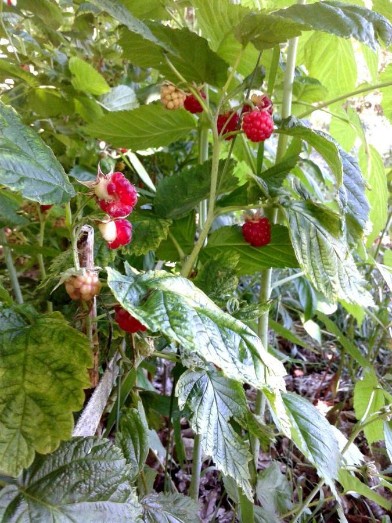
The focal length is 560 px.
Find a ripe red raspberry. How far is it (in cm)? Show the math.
Location: (115, 194)
Edge pixels: (101, 175), (128, 214)
Size in pixels = sqrt((128 - 101)^2 + (214 - 175)^2) = 47 px
Real size: about 2.1 cm
Depth = focal length * real size / size in pixels = 560 * 2.1 / 47 = 25.0 cm
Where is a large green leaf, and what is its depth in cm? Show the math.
Location: (195, 323)
Edge pixels: (108, 267), (282, 382)
Size in pixels = sqrt((282 - 108)^2 + (382 - 267)^2) = 209 px
Real size: about 8.4 cm
Depth = focal length * real size / size in pixels = 560 * 8.4 / 209 = 22.5 cm
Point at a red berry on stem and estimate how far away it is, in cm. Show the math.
Location: (127, 321)
Edge pixels: (114, 310), (145, 330)
Size in pixels = sqrt((145 - 114)^2 + (330 - 310)^2) = 37 px
Real size: about 1.7 cm
Depth = focal length * real size / size in pixels = 560 * 1.7 / 37 = 25.7 cm
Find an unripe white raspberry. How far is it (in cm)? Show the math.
Location: (83, 286)
Edge pixels: (67, 291), (99, 281)
Size in pixels = sqrt((99 - 67)^2 + (291 - 281)^2) = 34 px
Real size: about 1.4 cm
Depth = focal length * real size / size in pixels = 560 * 1.4 / 34 = 23.1 cm
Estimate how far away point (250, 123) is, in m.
0.32
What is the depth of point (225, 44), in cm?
36.3
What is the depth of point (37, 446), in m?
0.23
